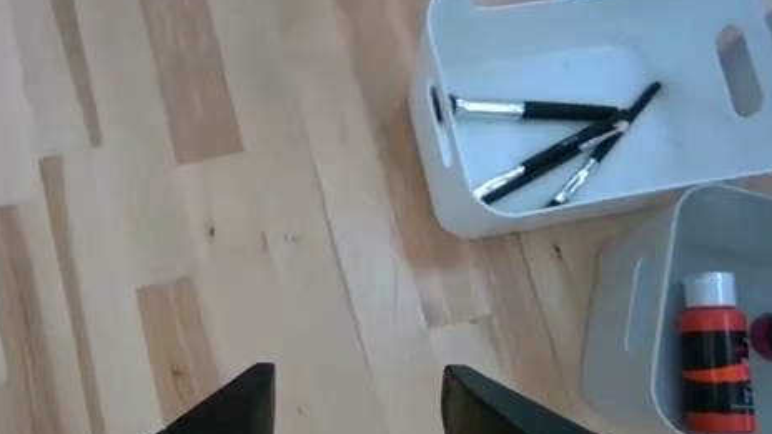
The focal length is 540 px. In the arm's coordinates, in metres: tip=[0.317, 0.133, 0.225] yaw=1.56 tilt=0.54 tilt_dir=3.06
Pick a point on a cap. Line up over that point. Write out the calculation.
Cap: at (711, 285)
Where the gripper would land: (311, 390)
Gap right in the image: about 0.251 m
Gap up in the image: about 0.066 m
Image right, in the arm's axes = (cos(yaw), sin(yaw)) = (cos(1.56), sin(1.56)) = (0.011, 1.000)
Image up, in the arm's axes = (-sin(yaw), cos(yaw)) = (-1.000, 0.011)
Move = gap right * image right + gap up * image up = 0.251 * (0.011, 1.000) + 0.066 * (-1.000, 0.011) = (-0.063, 0.252) m
Target = tip + move = (0.317, 0.133) + (-0.063, 0.252) = (0.254, 0.385) m
Distance to move = sqrt((-0.063)^2 + 0.252^2) = 0.260 m
Lined up before the move (within 0.02 m)? 0.260 >= 0.02, so no
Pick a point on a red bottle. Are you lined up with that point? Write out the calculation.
Red bottle: at (717, 389)
Where the gripper would land: (311, 390)
Gap right in the image: about 0.245 m
Gap up in the image: about 0.000 m
Image right, in the arm's axes = (cos(yaw), sin(yaw)) = (cos(1.56), sin(1.56)) = (0.011, 1.000)
Image up, in the arm's axes = (-sin(yaw), cos(yaw)) = (-1.000, 0.011)
Move = gap right * image right + gap up * image up = 0.245 * (0.011, 1.000) + 0.000 * (-1.000, 0.011) = (0.003, 0.245) m
Target = tip + move = (0.317, 0.133) + (0.003, 0.245) = (0.320, 0.378) m
Distance to move = sqrt(0.003^2 + 0.245^2) = 0.245 m
Lined up (within 0.02 m)? 0.245 >= 0.02, so no
